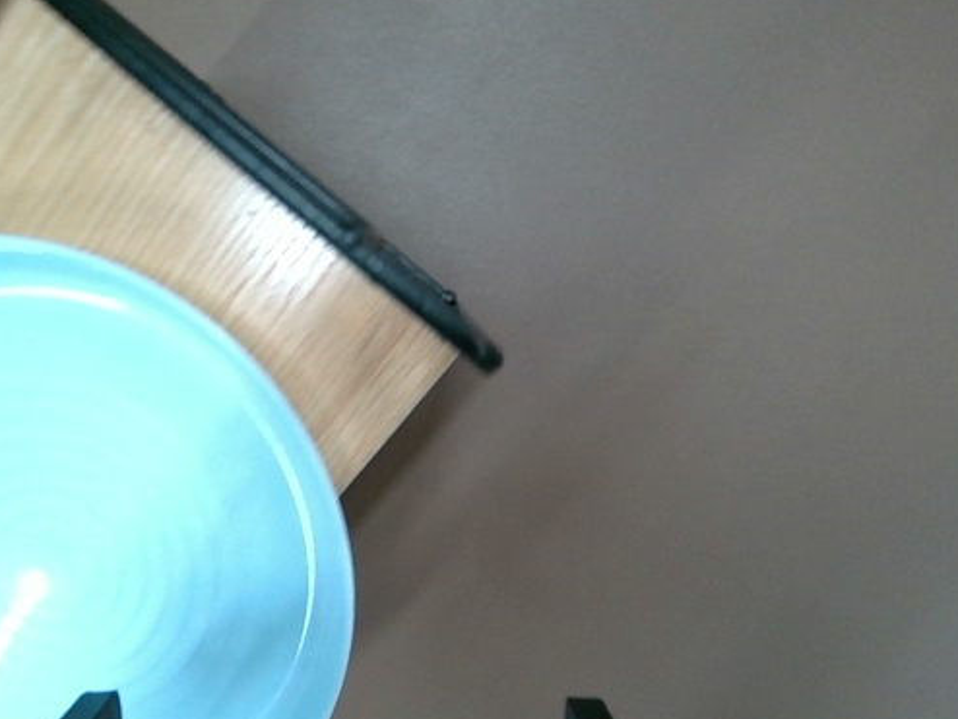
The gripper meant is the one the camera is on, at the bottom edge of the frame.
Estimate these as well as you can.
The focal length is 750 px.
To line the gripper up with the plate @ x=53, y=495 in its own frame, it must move 4 centimeters up.
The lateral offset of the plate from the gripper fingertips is 9 centimeters left.
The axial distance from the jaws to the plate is 6 centimeters.
